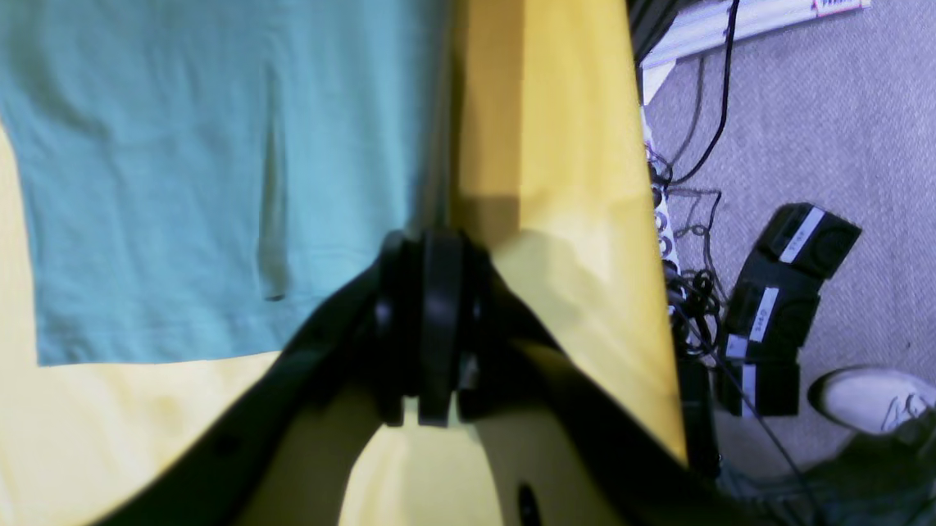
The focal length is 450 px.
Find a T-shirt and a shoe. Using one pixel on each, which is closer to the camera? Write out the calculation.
T-shirt: at (202, 155), depth ≈ 19.5 cm
Shoe: at (867, 392), depth ≈ 74.2 cm
Compare the depths: 19.5 < 74.2
Closer to the camera: T-shirt
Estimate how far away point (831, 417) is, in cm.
78.6
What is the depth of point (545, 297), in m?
0.172
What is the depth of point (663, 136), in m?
0.809
